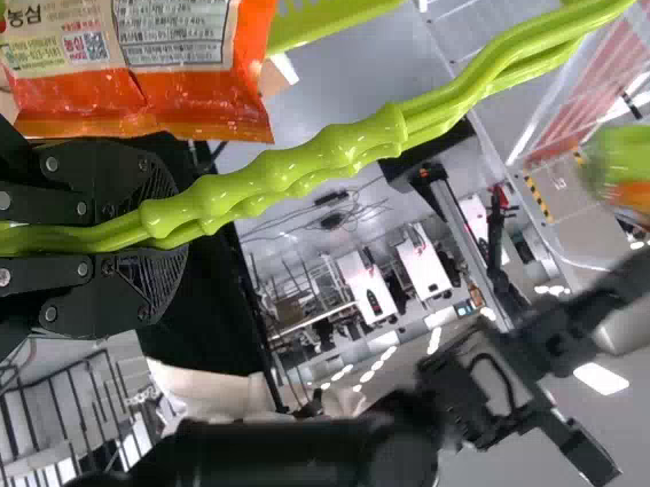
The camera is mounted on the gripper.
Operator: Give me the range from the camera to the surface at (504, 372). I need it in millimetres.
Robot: ~401 mm
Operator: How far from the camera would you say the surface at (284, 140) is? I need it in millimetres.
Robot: ~2574 mm
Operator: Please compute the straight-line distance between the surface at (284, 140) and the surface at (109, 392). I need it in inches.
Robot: ~202.9 in
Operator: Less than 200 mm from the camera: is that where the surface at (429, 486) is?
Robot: no
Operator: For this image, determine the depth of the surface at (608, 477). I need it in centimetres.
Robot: ~38.4 cm
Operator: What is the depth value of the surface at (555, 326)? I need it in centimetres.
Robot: ~37.9 cm
